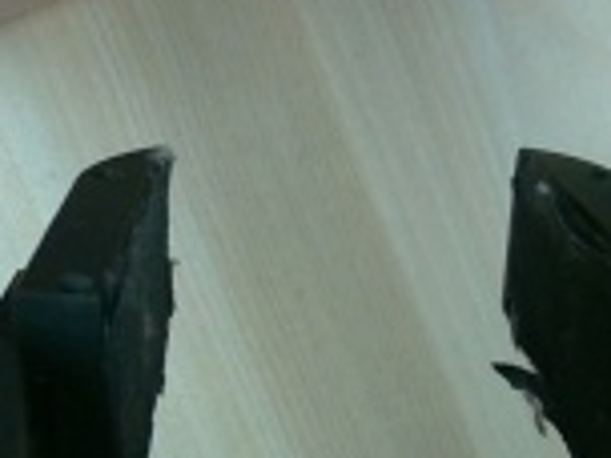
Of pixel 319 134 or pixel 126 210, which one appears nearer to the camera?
pixel 126 210

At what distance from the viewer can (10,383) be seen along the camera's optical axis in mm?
67

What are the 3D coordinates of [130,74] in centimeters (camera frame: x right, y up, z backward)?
(-4.5, 4.0, -21.9)

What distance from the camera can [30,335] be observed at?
0.238 ft

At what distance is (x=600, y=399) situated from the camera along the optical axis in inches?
3.20

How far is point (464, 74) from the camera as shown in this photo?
0.228 metres

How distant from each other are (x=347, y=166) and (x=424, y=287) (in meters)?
0.037

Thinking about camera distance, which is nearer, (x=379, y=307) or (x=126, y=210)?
(x=126, y=210)

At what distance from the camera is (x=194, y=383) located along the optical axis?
0.225 meters

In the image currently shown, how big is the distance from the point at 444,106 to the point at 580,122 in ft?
0.120

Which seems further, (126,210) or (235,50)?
(235,50)

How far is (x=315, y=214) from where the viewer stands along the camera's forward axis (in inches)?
8.89

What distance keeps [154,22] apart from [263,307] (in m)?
0.078

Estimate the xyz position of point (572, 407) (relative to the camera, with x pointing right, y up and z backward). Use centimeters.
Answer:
(2.6, -1.7, -8.7)

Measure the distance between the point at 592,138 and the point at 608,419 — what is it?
16.5cm

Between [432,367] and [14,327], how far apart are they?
0.556 feet

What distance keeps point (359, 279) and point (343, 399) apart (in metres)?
0.031

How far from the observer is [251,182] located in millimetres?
224

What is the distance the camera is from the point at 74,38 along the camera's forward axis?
218 millimetres

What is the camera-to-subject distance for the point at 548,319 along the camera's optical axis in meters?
0.092

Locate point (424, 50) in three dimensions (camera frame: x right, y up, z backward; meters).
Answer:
(0.031, 0.047, -0.227)
